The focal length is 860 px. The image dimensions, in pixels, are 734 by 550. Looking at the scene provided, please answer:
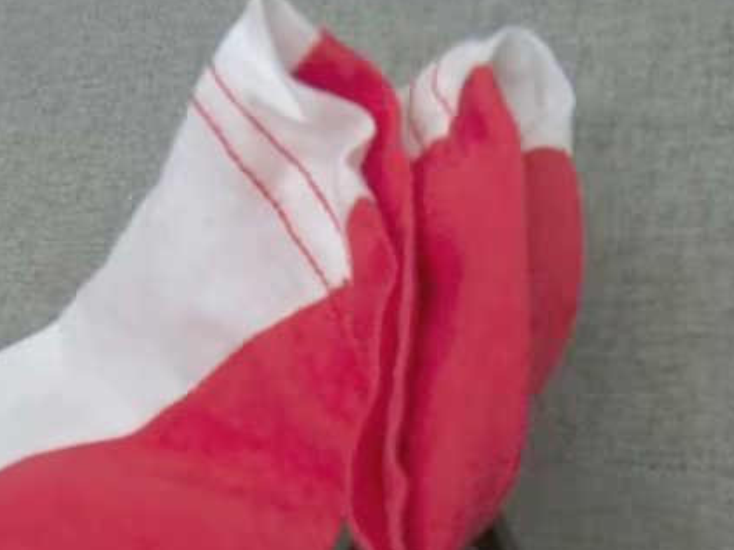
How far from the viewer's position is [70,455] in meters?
0.163

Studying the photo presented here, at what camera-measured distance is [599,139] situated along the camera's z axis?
16.3 centimetres

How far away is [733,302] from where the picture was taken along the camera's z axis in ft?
0.471

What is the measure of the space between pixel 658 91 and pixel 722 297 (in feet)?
0.137

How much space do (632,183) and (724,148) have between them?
0.017 m

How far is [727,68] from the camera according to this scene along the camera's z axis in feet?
0.511

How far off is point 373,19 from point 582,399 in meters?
0.099

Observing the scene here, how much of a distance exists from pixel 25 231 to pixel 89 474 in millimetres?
96

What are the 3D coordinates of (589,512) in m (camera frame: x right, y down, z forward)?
(0.037, 0.040, 0.139)

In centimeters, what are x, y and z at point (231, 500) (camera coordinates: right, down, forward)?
(-2.2, 3.7, 13.7)

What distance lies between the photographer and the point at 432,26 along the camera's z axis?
187 millimetres

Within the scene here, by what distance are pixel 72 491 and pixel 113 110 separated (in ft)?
0.358

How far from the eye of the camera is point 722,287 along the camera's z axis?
0.145 metres

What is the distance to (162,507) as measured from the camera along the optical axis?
145 mm

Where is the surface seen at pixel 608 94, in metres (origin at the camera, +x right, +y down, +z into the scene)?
(0.046, -0.034, 0.165)

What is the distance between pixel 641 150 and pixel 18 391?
136mm

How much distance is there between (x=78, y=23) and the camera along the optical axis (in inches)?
9.71

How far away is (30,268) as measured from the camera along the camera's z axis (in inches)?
8.80
